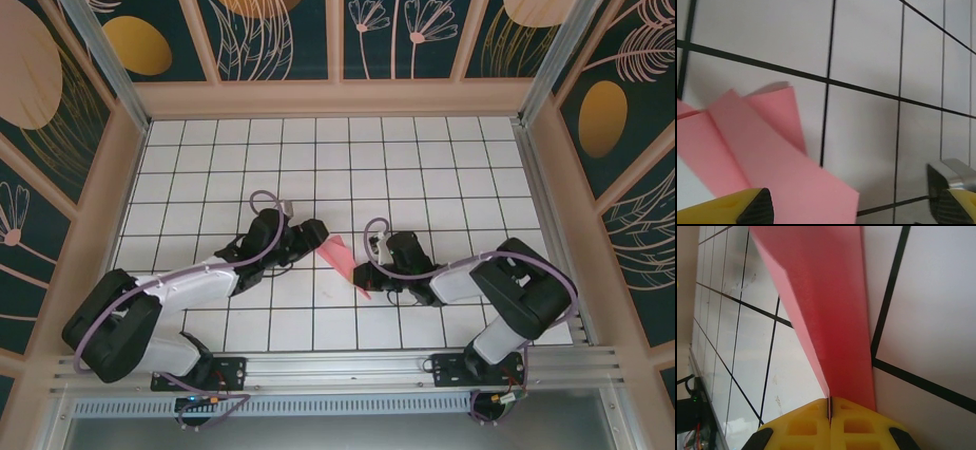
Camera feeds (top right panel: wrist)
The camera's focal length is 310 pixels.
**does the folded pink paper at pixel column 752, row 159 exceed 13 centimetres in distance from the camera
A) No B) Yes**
B)

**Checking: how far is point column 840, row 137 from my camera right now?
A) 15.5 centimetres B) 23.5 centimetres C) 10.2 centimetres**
B)

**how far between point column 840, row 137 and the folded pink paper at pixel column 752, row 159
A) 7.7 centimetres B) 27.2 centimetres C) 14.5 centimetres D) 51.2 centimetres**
A)

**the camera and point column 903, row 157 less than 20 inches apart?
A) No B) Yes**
B)

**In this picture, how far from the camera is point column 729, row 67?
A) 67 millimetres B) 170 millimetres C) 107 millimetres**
B)

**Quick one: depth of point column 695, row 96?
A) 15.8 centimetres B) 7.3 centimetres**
A)

